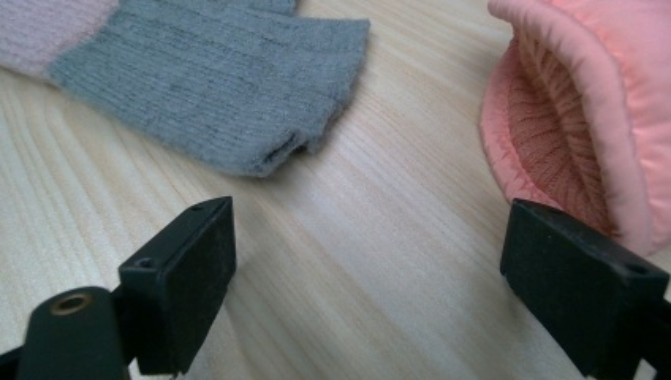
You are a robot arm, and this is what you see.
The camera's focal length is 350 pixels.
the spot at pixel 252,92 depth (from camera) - 0.129 m
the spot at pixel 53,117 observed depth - 0.135 m
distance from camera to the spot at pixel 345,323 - 0.096 m
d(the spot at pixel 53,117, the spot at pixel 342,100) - 0.115 m
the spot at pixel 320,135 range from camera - 0.119 m
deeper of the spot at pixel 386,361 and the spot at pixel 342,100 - The spot at pixel 342,100
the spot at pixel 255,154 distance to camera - 0.109 m
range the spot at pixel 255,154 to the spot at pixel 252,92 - 0.032 m
